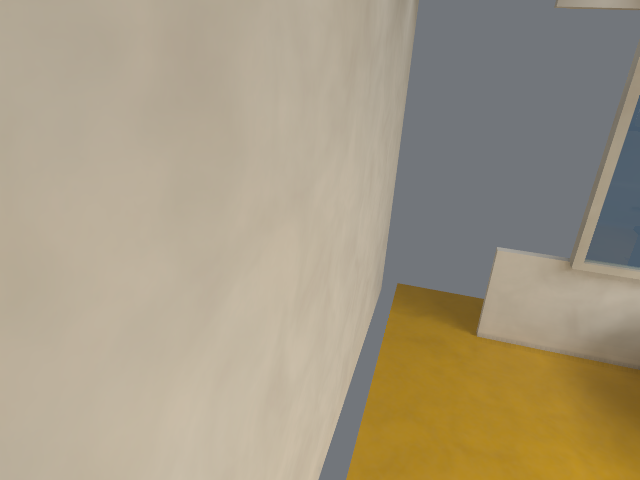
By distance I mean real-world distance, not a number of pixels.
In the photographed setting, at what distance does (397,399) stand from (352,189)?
177.3cm

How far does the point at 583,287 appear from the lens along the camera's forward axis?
3370 millimetres

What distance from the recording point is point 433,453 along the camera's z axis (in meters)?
2.596

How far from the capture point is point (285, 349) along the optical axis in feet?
4.286

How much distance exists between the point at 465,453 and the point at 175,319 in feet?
8.360

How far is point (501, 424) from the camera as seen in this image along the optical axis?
9.331 feet

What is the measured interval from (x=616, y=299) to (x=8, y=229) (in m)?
3.985

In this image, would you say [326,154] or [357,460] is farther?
[357,460]

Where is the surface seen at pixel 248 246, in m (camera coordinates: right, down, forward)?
(-0.153, 0.014, 0.901)

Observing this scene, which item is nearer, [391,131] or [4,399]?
[4,399]

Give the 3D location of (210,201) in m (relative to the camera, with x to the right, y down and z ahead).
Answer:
(-0.187, -0.066, 0.715)

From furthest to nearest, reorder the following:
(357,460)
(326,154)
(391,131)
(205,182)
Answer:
(391,131)
(357,460)
(326,154)
(205,182)

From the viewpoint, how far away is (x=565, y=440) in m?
2.750

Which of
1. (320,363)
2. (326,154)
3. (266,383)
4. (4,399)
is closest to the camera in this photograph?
(4,399)

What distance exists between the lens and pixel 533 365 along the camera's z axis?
344.9 centimetres

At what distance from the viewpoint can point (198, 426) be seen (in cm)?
80.9

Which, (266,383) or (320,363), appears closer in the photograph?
(266,383)

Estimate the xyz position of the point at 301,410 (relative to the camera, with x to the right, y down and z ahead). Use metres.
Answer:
(-0.073, 0.677, 1.668)

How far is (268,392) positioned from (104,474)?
0.673m

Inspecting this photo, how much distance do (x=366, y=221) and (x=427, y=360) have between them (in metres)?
1.508

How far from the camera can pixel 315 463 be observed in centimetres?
220.0

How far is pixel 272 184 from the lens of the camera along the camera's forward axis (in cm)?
97.8

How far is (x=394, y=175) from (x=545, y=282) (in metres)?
1.555
